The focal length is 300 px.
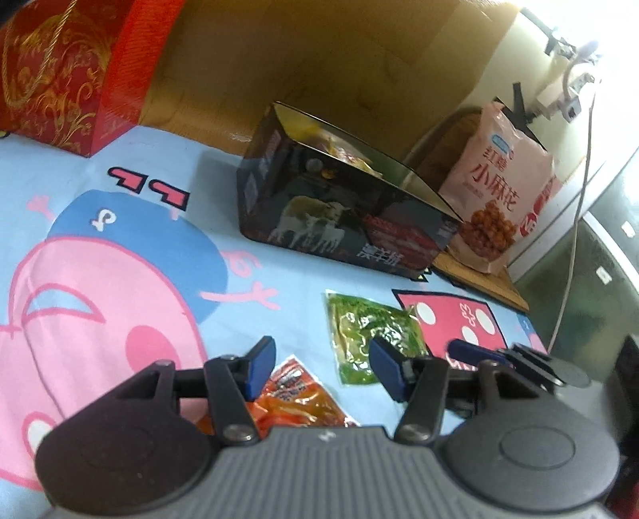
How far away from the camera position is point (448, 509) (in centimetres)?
3.7

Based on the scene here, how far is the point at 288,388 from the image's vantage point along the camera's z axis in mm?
147

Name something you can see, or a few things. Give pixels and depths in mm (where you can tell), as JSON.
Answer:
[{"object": "crinkled green snack packet", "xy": [369, 335]}, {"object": "light-blue cartoon-printed cloth", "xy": [132, 248], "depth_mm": 153}, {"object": "orange-red foil snack packet", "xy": [297, 403], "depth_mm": 142}]

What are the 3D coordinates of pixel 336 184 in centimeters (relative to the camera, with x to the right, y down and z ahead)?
(0.7, -6.4, 20.3)

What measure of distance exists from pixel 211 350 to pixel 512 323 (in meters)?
0.44

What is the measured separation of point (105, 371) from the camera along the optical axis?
10.2 centimetres

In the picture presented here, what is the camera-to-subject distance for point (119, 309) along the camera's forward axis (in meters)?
0.12

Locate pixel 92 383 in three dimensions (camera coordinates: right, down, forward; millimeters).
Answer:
(-104, 48, 95)

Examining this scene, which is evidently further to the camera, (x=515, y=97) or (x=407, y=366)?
(x=515, y=97)

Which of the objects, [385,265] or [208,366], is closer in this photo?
[208,366]

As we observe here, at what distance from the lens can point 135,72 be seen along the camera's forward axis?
0.17 meters

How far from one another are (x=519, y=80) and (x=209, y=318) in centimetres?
52.0

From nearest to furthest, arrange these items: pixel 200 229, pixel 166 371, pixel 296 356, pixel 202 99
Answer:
pixel 166 371 → pixel 296 356 → pixel 200 229 → pixel 202 99

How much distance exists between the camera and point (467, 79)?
0.29 meters

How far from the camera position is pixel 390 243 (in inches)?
10.32

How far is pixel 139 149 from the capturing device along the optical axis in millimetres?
220

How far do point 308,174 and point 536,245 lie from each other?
617 mm

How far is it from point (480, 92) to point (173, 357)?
18.86 inches
